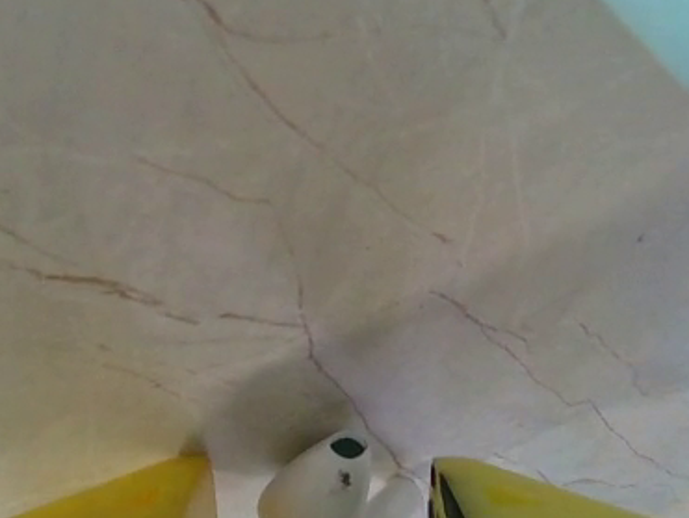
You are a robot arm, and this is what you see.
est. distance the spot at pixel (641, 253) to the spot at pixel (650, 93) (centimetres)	2.7
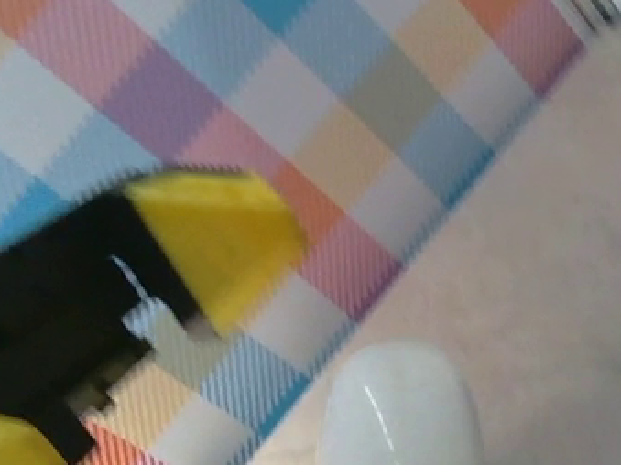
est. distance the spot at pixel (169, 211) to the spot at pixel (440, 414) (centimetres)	15.3
